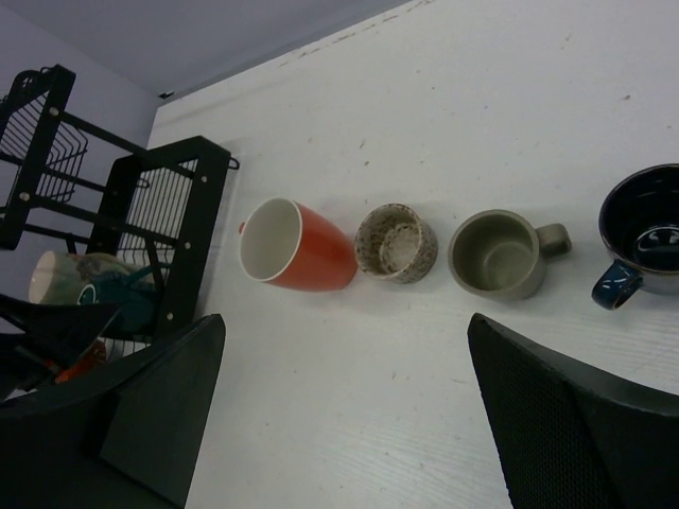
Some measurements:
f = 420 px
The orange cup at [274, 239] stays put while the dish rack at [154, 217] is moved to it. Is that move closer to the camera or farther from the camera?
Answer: Closer.
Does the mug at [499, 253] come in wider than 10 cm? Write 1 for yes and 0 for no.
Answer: 0
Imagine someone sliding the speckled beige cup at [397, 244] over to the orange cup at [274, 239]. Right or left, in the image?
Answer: Left.
